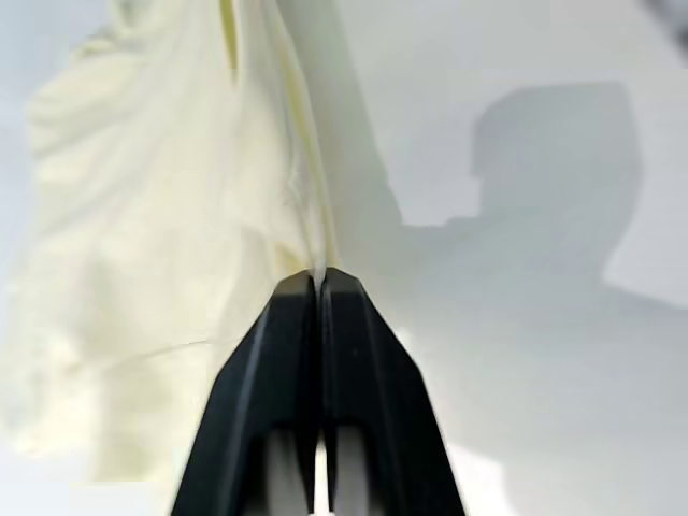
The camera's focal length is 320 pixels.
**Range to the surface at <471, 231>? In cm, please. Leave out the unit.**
11.9

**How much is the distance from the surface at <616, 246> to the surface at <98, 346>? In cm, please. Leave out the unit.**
24.7

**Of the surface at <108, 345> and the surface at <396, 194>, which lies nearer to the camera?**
surface at <396, 194>

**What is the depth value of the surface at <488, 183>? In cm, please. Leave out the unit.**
11.7

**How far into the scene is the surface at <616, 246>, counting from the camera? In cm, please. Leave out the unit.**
10.3

